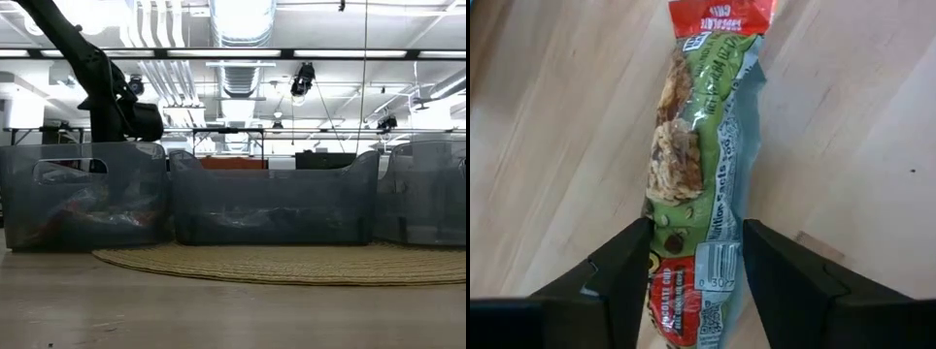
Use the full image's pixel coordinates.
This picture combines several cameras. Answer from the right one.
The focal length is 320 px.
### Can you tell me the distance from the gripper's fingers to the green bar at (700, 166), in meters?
I'd put it at 0.030m.

